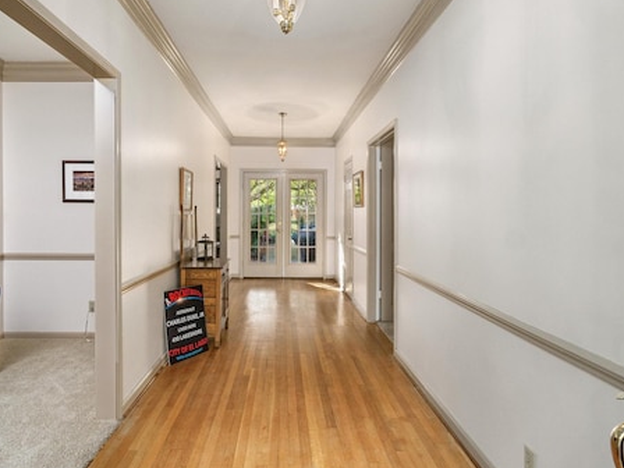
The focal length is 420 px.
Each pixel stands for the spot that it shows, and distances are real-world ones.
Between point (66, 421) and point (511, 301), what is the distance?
2608 millimetres

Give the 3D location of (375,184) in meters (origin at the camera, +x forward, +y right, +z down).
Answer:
(4.96, 0.73, -0.58)

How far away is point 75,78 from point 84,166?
0.89 metres

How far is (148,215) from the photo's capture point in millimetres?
3179

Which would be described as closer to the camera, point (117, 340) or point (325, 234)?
point (117, 340)

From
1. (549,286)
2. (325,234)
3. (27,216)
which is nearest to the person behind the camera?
(549,286)

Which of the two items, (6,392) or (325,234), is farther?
(325,234)

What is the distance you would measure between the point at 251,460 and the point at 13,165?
3780 millimetres

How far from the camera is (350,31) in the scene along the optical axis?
3.32 m

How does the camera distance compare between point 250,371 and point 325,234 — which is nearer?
point 250,371

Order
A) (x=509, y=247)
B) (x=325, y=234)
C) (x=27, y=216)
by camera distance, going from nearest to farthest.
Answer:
(x=509, y=247), (x=27, y=216), (x=325, y=234)

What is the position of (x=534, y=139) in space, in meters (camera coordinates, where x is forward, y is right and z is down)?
(1.74, 0.89, -0.38)

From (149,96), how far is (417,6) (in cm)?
207

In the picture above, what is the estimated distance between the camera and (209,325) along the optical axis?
400 centimetres

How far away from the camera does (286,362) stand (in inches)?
143

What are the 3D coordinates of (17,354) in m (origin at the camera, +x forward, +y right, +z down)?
(3.67, -2.66, 1.09)

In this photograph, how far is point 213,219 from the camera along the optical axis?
6.32m

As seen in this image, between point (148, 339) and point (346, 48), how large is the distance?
2.93 m

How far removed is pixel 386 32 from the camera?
337 cm

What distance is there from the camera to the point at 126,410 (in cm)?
265

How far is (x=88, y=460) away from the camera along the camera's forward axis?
2.14m

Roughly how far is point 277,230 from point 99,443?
19.6 feet

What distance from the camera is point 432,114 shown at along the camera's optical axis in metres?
2.89
